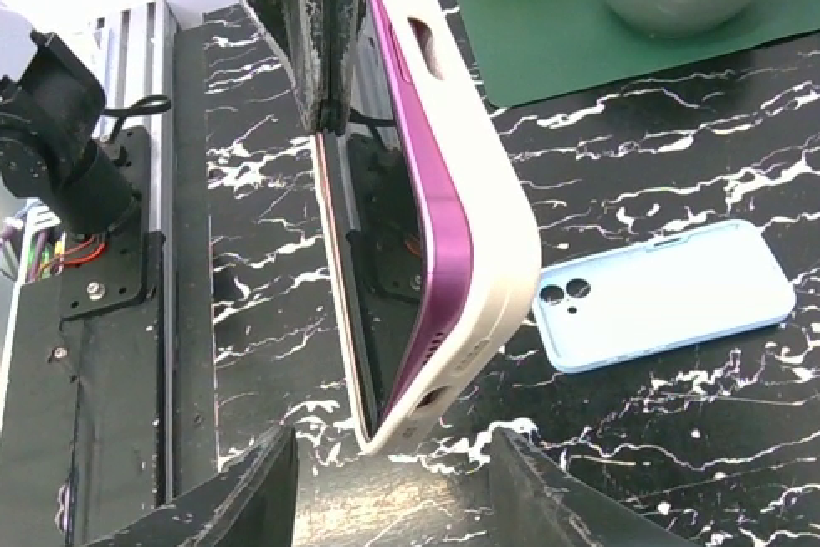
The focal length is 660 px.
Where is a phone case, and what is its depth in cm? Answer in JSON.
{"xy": [712, 281], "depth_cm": 41.3}
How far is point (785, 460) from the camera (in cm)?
35.8
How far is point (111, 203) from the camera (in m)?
0.516
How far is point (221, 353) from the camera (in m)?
0.467
